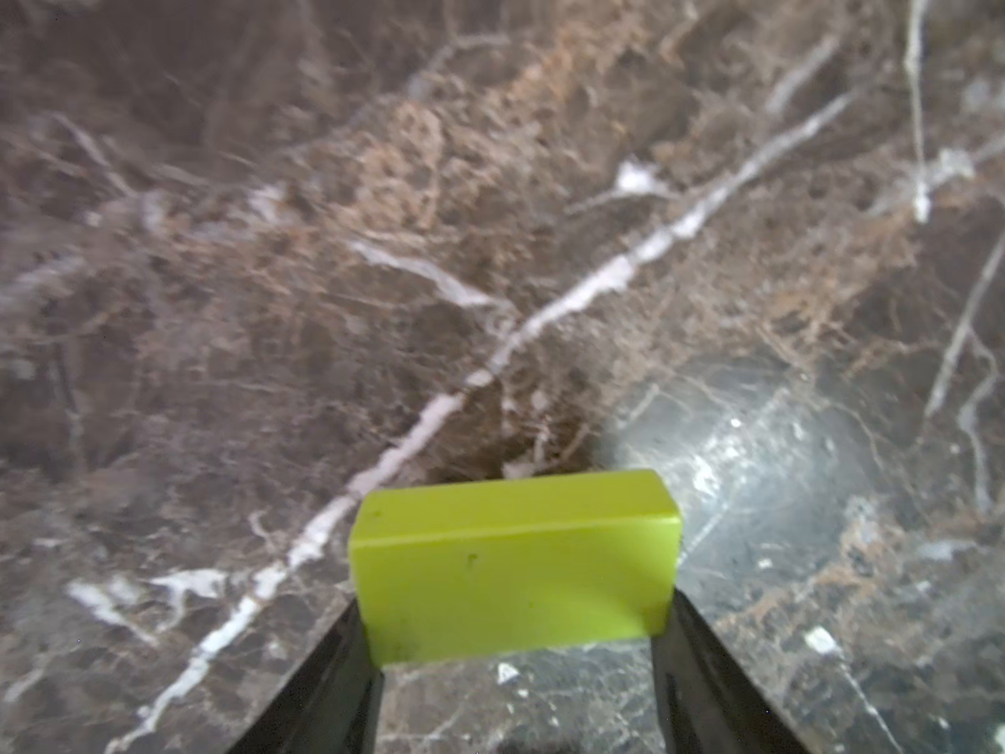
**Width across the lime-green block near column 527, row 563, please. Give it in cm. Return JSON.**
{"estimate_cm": 3.3}

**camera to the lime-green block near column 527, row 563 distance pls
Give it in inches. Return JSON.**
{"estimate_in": 3.1}

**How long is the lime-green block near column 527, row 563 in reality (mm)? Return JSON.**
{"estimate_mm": 62}

